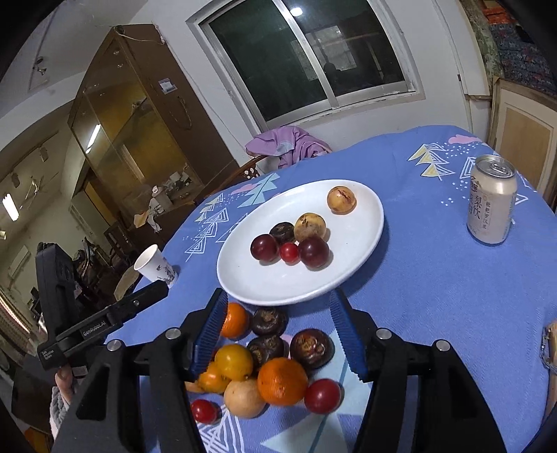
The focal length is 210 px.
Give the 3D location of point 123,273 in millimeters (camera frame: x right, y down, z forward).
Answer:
(-1629, 367, 1772)

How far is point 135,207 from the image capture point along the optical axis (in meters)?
1.64

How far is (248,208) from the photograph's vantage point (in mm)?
508

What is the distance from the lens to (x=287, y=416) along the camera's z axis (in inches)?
5.85

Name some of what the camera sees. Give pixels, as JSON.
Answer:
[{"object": "pale drink can", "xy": [493, 200]}]

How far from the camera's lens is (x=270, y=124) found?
4.617 ft

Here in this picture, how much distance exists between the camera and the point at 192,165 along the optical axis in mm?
1149

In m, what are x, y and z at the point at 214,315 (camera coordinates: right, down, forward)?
(-0.031, 0.038, 0.095)

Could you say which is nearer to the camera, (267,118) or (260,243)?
(260,243)

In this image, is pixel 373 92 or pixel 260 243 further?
pixel 373 92

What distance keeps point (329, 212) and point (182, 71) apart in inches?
60.72

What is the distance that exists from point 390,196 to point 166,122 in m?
1.22

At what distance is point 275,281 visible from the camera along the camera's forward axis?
282 millimetres

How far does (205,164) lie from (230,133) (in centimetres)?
32.7

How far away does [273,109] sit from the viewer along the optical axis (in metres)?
1.34

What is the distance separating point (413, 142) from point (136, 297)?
56.4cm

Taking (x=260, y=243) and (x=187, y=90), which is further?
(x=187, y=90)

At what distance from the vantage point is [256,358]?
0.19 metres
